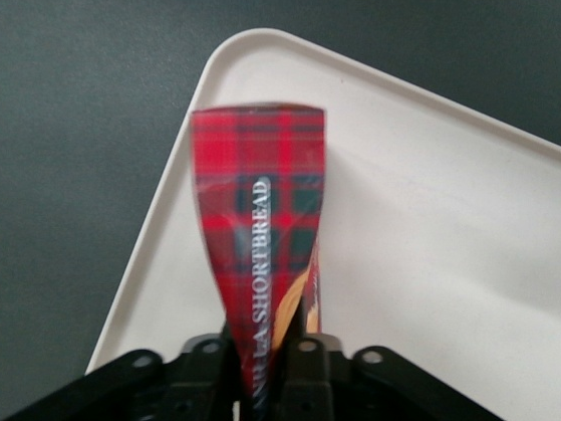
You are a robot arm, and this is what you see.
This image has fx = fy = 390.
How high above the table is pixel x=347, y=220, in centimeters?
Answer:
Around 0.0 centimeters
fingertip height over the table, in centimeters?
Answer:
Around 6.1 centimeters
